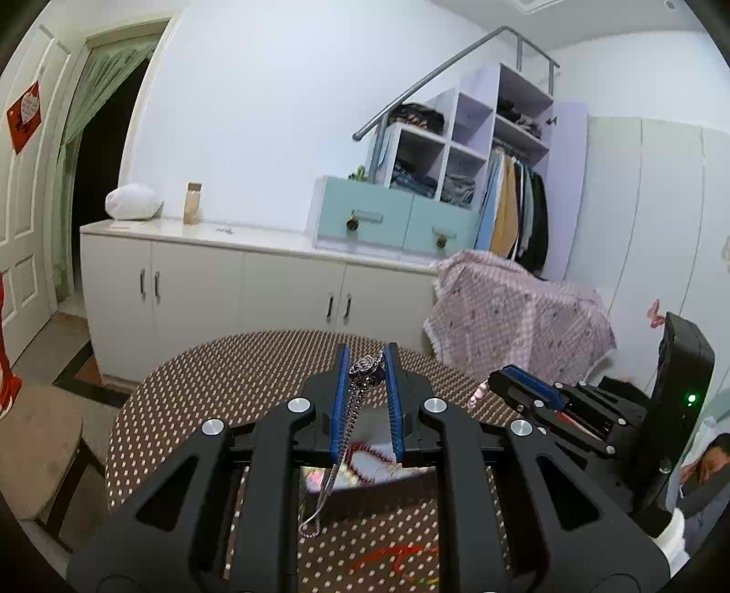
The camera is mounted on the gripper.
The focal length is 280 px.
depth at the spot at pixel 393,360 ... 4 in.
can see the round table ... Yes.
